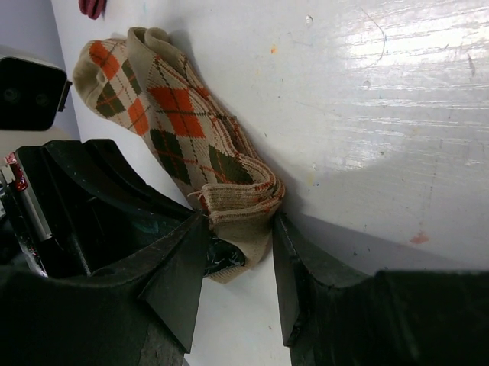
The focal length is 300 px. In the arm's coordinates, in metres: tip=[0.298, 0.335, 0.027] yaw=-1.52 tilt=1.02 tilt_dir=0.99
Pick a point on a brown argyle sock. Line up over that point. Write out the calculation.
Brown argyle sock: at (201, 145)
Where the gripper would land: (264, 210)
Error right in the image ≈ -0.042 m
Error up in the image ≈ 0.029 m
Image right, in the arm's axes = (cos(yaw), sin(yaw)) = (cos(-1.52), sin(-1.52)) = (0.051, -0.999)
Image up, in the arm's axes = (-sin(yaw), cos(yaw)) = (0.999, 0.051)
Move = error right × image right + error up × image up = -0.042 × (0.051, -0.999) + 0.029 × (0.999, 0.051) = (0.027, 0.043) m
New position = tip + move = (0.298, 0.335) + (0.027, 0.043) = (0.325, 0.378) m
Distance to move = √(0.027² + 0.043²) = 0.051 m
Lined up before moving (within 0.02 m)? 0.051 ≥ 0.02, so no
